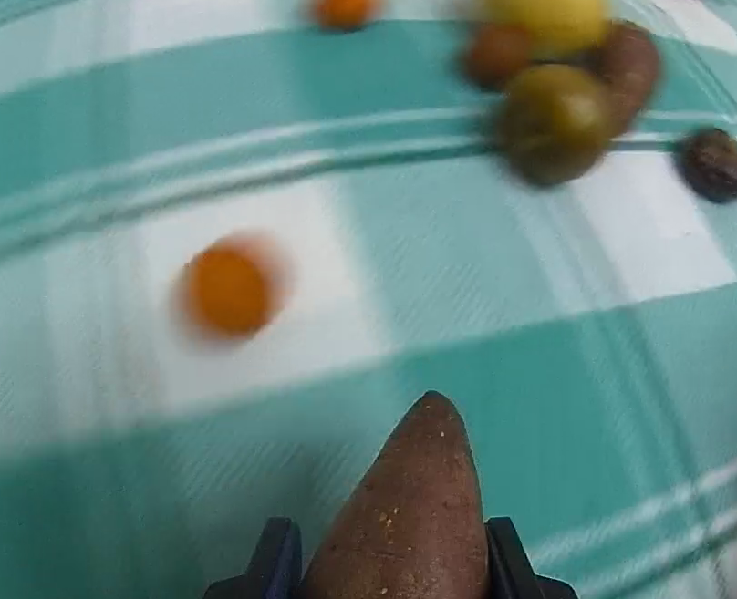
What's the range from the camera to point (221,25)?
A. 0.51 metres
B. 0.25 metres
Answer:
B.
What's the range from the camera to point (524,529)?
A. 0.16 metres
B. 0.04 metres
C. 0.08 metres
Answer:
A.
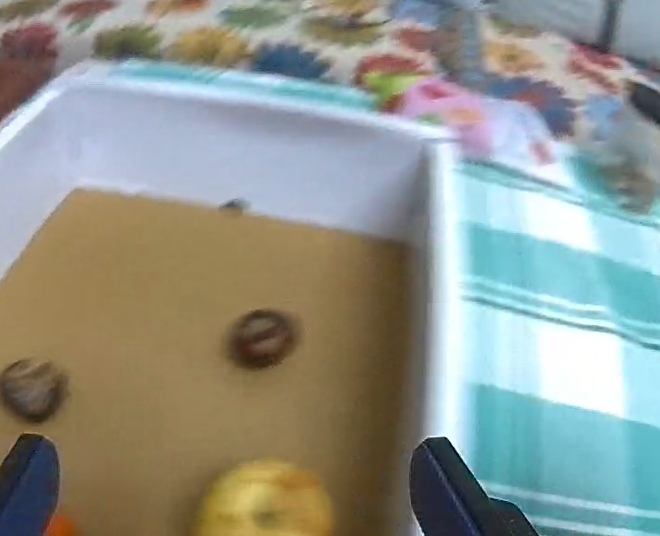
What's the range from the camera to point (488,61)?
A. 0.99 metres
B. 0.59 metres
Answer:
A.
What's the range from the camera to point (470,390)?
A. 0.36 metres
B. 0.70 metres
Answer:
A.
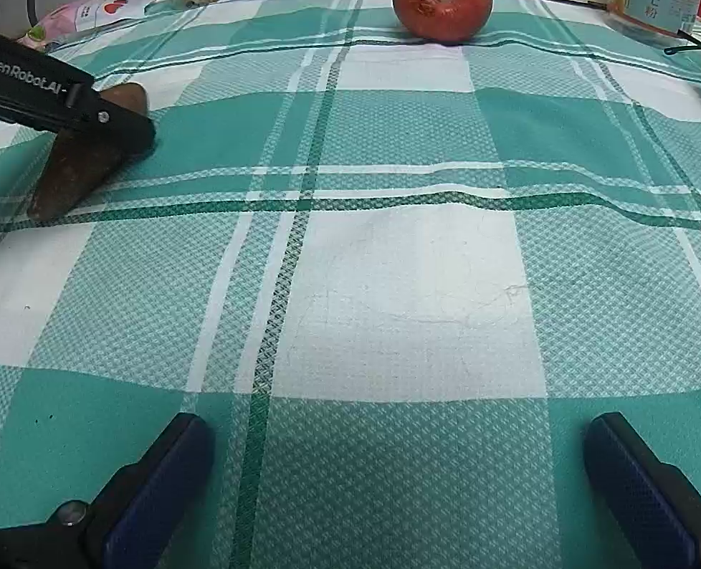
What's the range from the camera to point (264,530)?
A. 0.09 metres
B. 0.19 metres
C. 0.05 metres
D. 0.02 metres
Answer:
A.
What's the range from the camera to point (510,334)?
A. 0.06 metres
B. 0.12 metres
Answer:
B.
